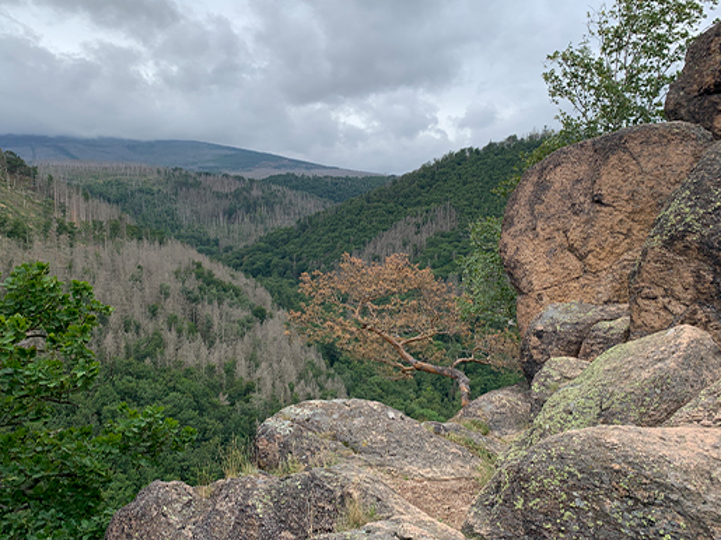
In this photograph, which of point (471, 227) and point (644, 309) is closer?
point (644, 309)

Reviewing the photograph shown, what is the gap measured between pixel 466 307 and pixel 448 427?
797 centimetres

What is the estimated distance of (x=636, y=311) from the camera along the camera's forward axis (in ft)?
23.9

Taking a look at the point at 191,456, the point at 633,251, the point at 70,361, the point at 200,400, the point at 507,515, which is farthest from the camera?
the point at 200,400

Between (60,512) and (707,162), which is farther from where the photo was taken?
(60,512)

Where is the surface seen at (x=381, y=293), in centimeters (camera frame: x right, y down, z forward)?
(79, 85, 1741)

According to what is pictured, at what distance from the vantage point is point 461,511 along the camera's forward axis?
572 centimetres

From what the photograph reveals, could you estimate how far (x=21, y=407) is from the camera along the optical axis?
754cm

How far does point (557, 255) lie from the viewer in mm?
11570

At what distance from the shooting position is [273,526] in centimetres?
499

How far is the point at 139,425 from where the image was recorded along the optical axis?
8641 mm

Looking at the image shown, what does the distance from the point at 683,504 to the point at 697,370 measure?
7.37 feet

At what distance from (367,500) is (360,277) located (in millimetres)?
12479

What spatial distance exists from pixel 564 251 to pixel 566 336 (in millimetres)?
2496

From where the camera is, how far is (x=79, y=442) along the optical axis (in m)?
8.07

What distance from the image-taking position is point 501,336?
56.3 feet

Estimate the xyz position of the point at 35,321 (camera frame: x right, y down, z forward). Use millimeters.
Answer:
(-5679, 895, 8416)

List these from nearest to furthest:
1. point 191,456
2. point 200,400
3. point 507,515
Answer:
point 507,515, point 191,456, point 200,400

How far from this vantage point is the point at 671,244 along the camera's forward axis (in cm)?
662

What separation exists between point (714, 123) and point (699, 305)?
20.7 feet

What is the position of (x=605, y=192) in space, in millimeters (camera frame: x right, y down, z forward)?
(5676, -1797, 10813)

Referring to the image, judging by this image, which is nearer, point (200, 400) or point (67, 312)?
point (67, 312)

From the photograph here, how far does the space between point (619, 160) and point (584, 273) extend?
270 centimetres
